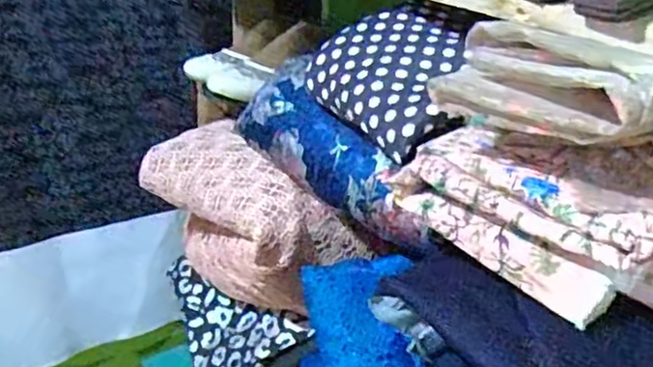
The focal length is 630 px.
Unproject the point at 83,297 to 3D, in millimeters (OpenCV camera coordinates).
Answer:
(-414, 195, 1076)

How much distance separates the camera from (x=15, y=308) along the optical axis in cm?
102.3

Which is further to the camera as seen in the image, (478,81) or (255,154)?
(255,154)

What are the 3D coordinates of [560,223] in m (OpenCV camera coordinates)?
(0.135, 0.023, 0.364)

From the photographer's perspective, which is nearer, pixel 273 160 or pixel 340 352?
pixel 340 352

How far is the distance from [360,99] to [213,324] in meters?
0.39

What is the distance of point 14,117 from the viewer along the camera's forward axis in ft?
2.74

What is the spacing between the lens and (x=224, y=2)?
953 mm

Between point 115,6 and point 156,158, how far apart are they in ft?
0.88

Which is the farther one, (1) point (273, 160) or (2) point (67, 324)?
(2) point (67, 324)

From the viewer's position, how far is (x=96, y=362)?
112.0 cm

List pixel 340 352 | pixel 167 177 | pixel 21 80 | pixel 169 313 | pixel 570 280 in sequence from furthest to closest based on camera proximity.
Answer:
pixel 169 313 → pixel 21 80 → pixel 167 177 → pixel 340 352 → pixel 570 280

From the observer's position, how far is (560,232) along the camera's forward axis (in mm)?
362

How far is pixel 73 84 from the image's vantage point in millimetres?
884

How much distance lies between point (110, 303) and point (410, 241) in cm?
74.8

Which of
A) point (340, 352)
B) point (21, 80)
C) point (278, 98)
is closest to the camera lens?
point (340, 352)

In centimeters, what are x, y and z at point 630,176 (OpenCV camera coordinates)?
(18.4, -0.4, 38.2)

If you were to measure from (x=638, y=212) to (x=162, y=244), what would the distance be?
904mm

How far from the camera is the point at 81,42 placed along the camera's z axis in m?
0.86

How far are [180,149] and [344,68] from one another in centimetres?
27.2

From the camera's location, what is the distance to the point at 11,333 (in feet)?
3.43

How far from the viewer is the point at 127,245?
1.09 meters

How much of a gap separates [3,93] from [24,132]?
65mm
